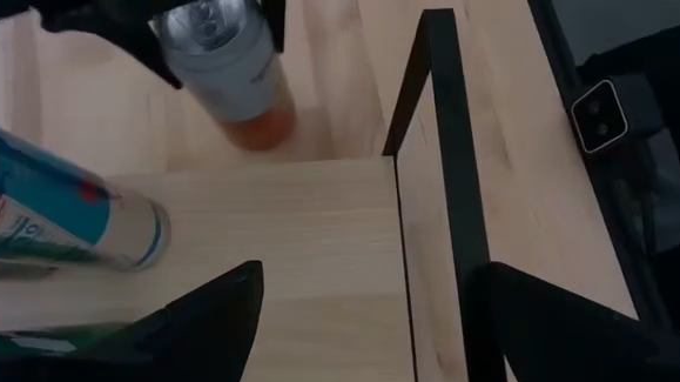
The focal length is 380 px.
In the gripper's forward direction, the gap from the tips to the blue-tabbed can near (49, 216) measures 2.1 in.
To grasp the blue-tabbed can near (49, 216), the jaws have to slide left.
